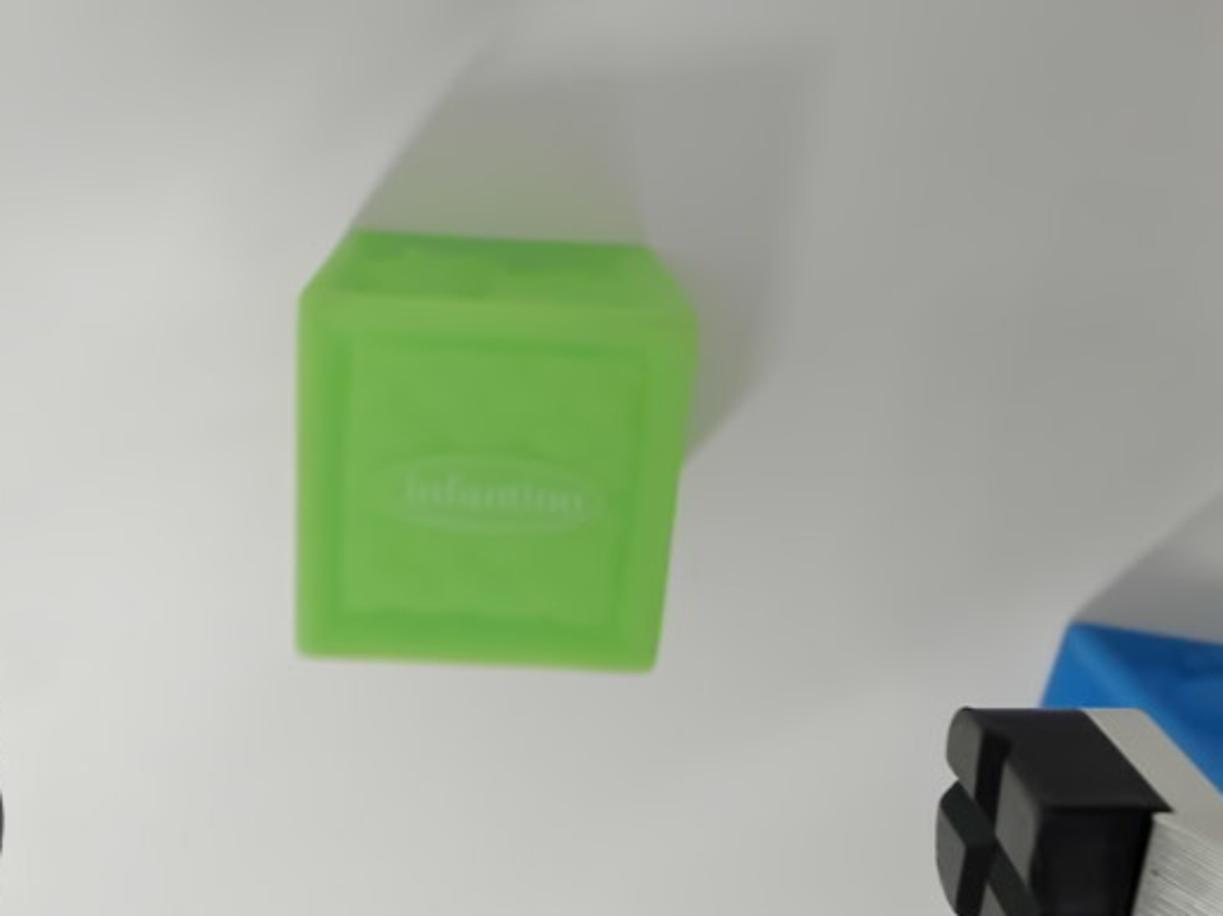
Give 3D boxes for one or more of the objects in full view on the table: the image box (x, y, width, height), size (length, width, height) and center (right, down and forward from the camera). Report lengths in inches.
green block: [297, 231, 397, 437], [2.2, 2.1, 2.0], [-0.8, -0.2, 7.5] in

